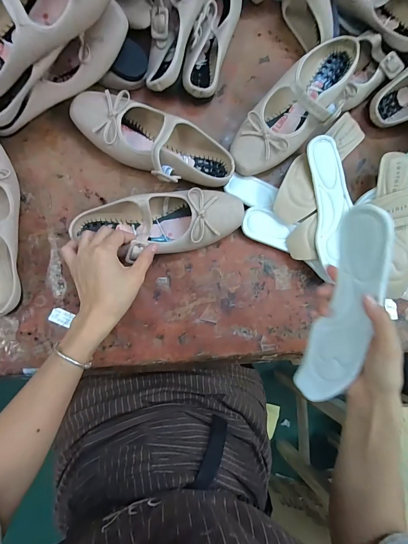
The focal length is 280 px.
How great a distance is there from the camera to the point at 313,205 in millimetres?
440

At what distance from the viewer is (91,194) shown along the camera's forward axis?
0.416 meters

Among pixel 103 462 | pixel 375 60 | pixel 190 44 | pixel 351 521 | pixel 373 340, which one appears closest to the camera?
pixel 373 340

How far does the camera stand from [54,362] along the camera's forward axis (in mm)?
310

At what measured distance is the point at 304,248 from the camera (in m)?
0.435

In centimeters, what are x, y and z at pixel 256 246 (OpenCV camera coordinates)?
(8.4, -4.1, 44.8)

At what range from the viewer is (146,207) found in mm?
380

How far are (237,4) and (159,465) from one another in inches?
26.79

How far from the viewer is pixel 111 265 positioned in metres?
0.328

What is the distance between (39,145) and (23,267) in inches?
7.07

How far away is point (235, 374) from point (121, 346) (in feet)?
0.704

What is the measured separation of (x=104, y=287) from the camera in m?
0.321

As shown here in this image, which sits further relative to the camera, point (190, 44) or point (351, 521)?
point (190, 44)

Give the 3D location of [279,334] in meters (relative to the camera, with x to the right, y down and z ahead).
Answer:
(0.118, 0.098, 0.441)

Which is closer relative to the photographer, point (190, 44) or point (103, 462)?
point (103, 462)

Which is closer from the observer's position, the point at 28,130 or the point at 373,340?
the point at 373,340

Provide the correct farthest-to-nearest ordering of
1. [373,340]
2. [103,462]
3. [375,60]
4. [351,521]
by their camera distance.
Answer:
[375,60], [103,462], [351,521], [373,340]

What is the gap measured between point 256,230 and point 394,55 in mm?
361

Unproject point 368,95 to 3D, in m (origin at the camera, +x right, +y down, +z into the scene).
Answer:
(0.282, -0.303, 0.482)

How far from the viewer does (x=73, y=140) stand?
41.7cm

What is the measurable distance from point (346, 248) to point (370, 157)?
291 millimetres

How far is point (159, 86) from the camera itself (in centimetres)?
40.7

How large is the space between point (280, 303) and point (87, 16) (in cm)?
43.8
